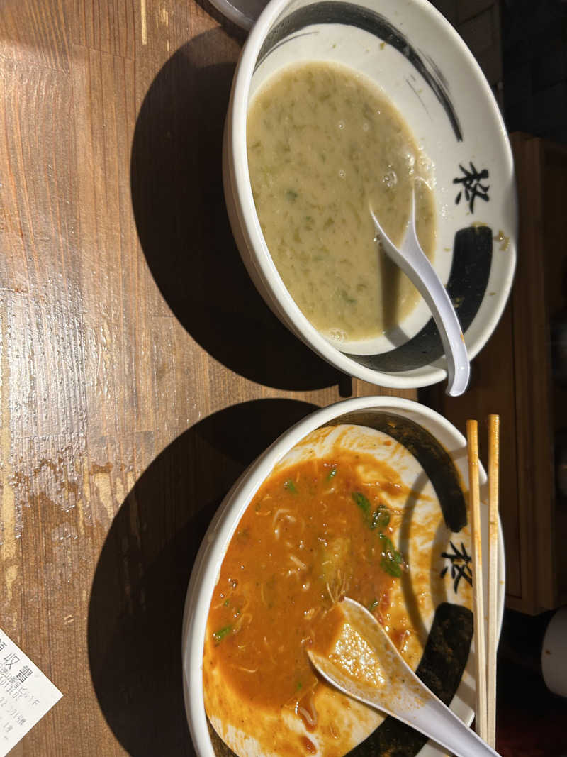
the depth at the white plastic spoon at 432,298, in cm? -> 46.2 cm
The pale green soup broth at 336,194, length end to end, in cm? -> 15.0 cm
